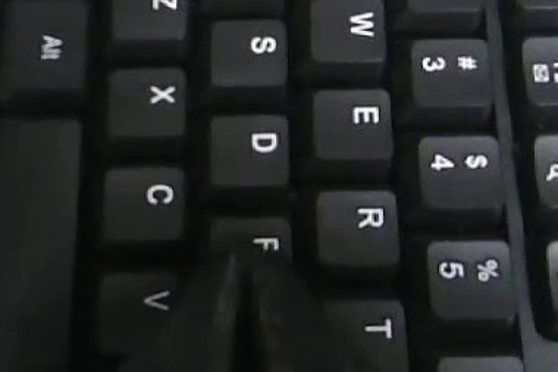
lateral and vertical TCP move to the keyboard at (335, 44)	right: 1.8 cm, up: 4.2 cm
depth of the keyboard	13.8 cm
